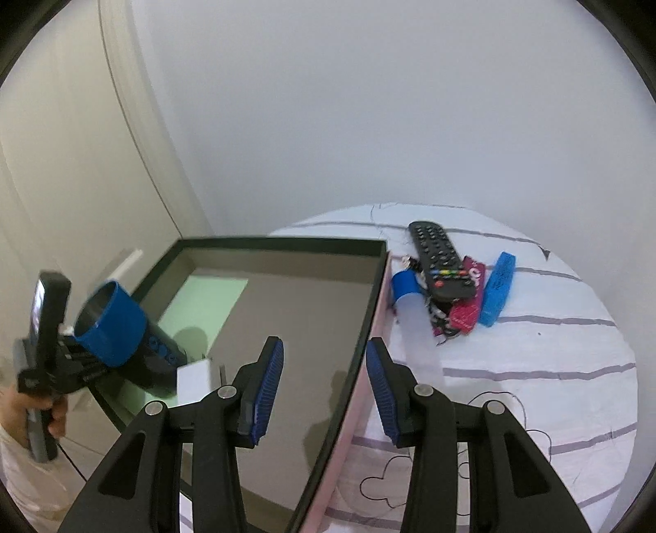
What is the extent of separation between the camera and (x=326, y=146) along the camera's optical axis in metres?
0.395

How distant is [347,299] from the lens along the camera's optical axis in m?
0.267

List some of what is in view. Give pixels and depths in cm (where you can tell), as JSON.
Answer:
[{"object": "striped bedsheet", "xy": [533, 369]}, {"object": "blue bar", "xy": [498, 289], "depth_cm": 20.8}, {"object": "blue-capped bottle", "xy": [406, 299], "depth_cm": 21.6}, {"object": "black remote", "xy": [441, 258], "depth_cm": 24.3}, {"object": "white charger block", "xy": [194, 379], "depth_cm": 20.9}]

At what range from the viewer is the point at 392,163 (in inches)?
14.21

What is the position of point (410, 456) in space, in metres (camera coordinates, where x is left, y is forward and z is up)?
(-0.067, 0.140, -0.135)

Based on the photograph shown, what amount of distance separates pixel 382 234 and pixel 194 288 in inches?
11.42

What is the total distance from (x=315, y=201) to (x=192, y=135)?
0.375 metres

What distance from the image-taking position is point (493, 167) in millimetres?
274

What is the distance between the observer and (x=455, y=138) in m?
0.280

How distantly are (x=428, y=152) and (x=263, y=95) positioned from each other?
30.6 centimetres

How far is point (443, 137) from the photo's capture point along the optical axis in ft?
0.947

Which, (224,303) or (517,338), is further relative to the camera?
(224,303)

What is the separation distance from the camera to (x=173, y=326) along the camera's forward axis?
0.295 meters

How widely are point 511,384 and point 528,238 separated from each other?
26.0cm

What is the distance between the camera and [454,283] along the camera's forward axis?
21.1 centimetres

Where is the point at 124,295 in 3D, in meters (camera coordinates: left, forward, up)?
(0.179, 0.180, -0.021)

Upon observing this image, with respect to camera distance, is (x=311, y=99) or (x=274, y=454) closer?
(x=274, y=454)

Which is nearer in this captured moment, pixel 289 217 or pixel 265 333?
pixel 265 333
